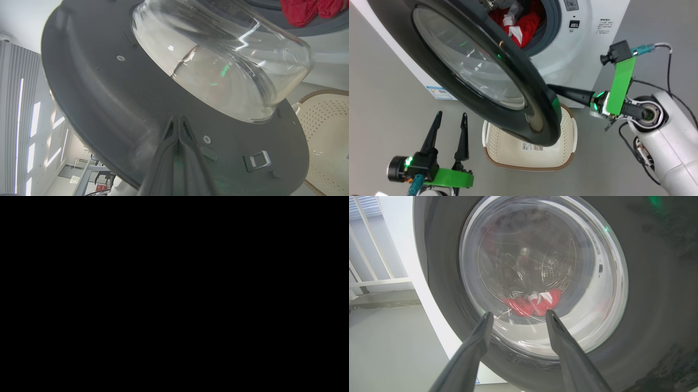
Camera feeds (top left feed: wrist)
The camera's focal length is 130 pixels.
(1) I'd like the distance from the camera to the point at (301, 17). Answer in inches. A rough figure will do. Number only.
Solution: 9
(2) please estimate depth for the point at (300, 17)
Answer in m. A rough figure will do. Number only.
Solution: 0.23
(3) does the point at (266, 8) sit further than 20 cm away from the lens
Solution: yes
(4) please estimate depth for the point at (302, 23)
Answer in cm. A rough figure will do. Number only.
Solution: 23
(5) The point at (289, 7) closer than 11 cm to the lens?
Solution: no
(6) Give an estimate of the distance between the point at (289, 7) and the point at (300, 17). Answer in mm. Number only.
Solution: 31
